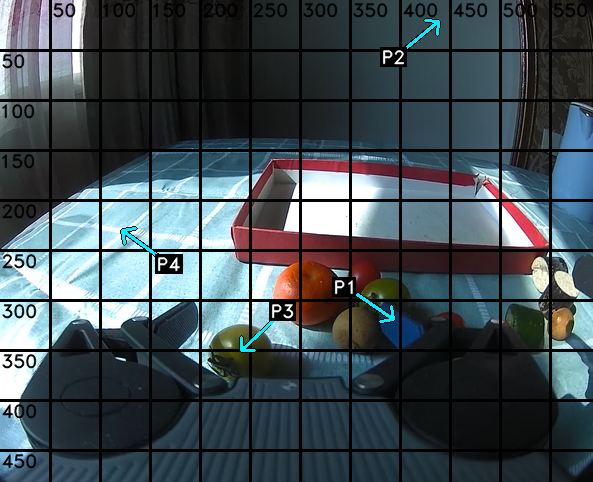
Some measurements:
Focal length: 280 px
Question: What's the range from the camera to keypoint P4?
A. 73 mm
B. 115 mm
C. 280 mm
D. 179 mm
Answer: C

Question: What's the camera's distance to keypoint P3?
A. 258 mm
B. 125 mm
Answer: B

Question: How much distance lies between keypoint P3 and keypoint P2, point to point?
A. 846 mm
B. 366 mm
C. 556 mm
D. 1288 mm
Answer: D

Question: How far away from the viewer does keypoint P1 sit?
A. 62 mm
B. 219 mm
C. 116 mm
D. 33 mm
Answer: C

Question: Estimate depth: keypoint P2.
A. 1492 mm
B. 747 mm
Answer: B

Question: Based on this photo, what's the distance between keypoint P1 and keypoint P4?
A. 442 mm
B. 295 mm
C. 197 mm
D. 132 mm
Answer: B

